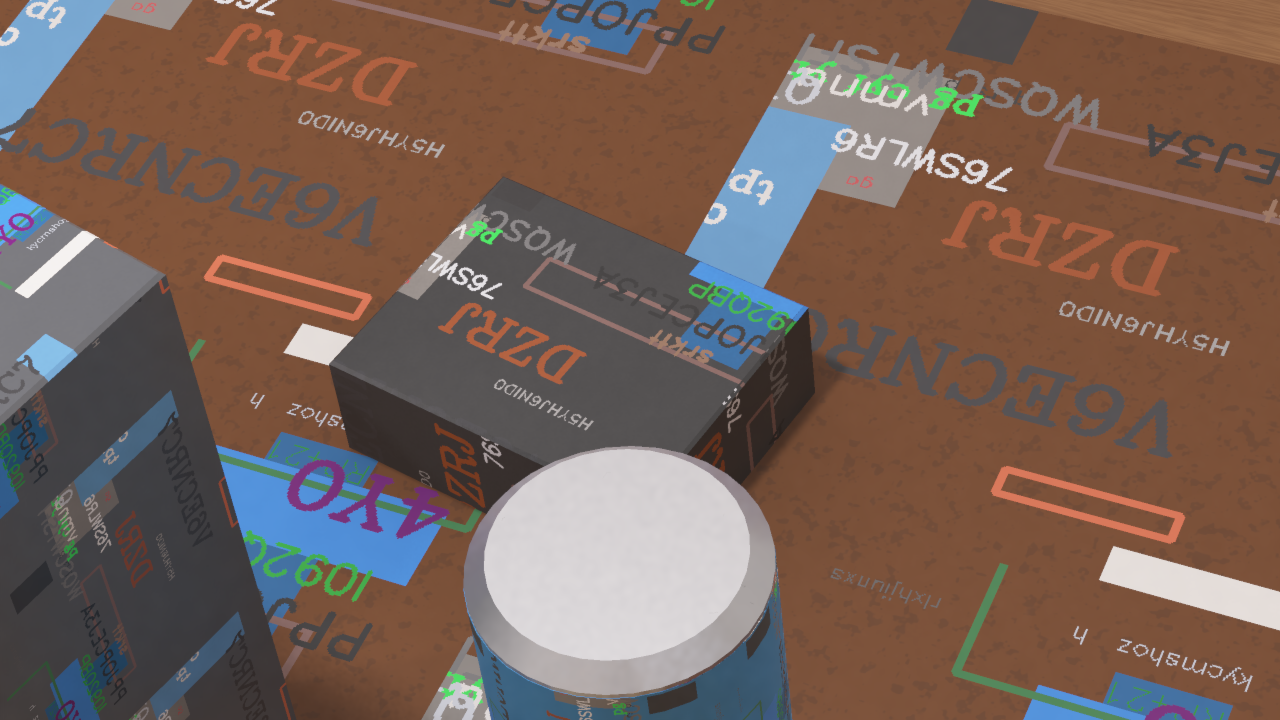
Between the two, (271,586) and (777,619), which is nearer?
(777,619)

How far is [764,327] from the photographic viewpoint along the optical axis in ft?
2.372

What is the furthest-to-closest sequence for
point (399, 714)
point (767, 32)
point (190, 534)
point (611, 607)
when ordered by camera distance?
point (767, 32)
point (399, 714)
point (190, 534)
point (611, 607)

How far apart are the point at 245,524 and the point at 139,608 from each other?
0.154m

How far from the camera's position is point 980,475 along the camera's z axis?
729mm

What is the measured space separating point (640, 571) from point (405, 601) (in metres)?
0.179

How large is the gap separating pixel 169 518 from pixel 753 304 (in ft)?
0.614

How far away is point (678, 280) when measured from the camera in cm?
73.5

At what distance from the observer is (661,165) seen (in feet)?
2.632

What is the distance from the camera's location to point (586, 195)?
79.8 cm

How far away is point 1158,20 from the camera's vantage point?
2.069 metres

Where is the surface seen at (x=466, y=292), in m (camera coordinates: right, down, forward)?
(-0.039, -0.015, 0.738)

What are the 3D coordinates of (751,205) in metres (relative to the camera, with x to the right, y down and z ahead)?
(0.027, -0.037, 0.790)

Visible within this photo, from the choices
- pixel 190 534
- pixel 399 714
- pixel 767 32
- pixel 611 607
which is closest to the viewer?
pixel 611 607

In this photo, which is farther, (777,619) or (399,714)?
(399,714)

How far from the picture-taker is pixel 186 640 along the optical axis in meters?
0.602

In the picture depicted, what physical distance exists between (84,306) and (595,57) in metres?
0.303

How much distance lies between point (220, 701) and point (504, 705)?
83mm

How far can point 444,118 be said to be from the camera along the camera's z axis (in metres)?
0.820

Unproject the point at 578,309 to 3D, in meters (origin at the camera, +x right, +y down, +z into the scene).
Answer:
(-0.014, -0.011, 0.732)

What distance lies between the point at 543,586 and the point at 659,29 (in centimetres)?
31.0

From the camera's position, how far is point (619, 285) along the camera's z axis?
0.735 metres

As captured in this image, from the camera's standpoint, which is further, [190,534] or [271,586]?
[271,586]
